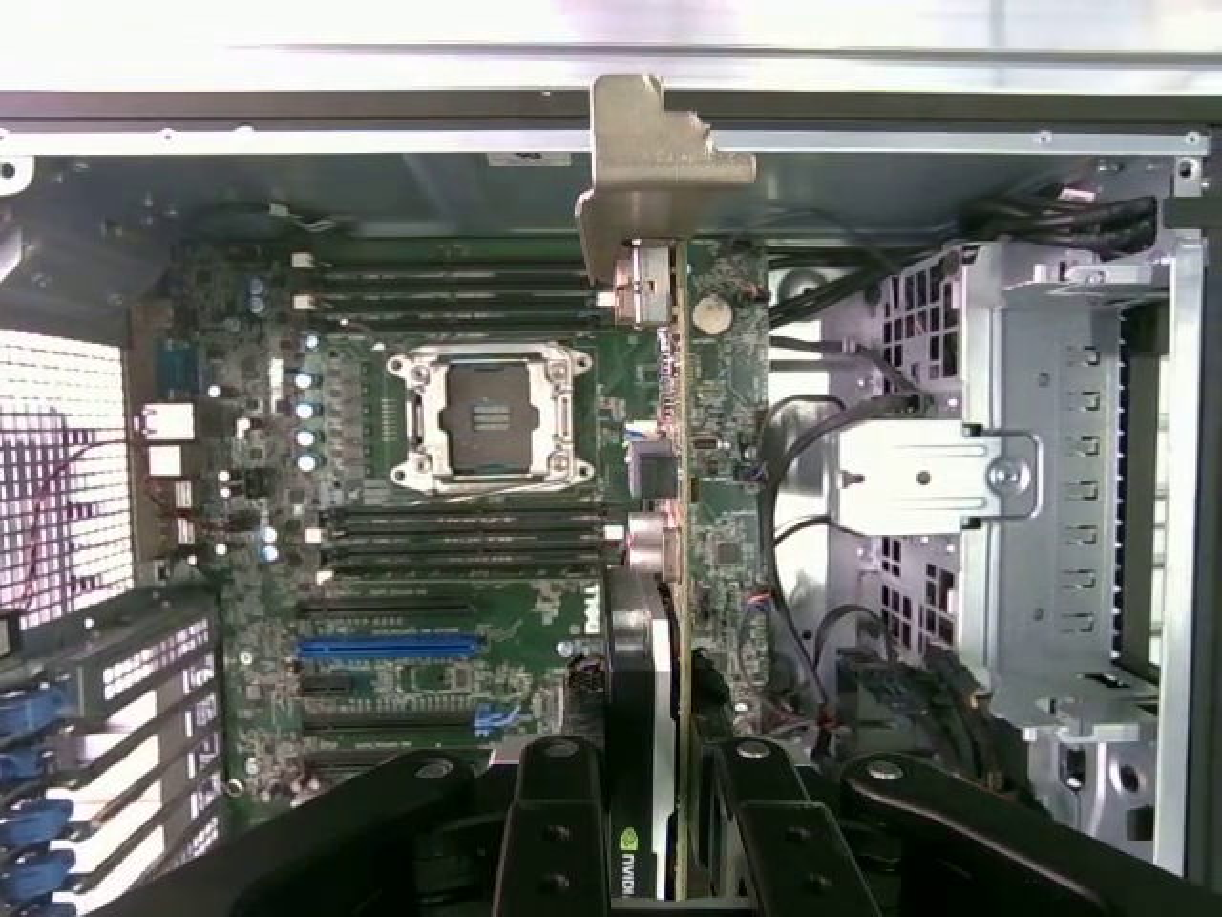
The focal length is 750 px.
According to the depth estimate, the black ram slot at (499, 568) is 385 mm from the camera.
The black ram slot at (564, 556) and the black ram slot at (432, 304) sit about 144 mm from each other.
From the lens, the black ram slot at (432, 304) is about 378 mm away.
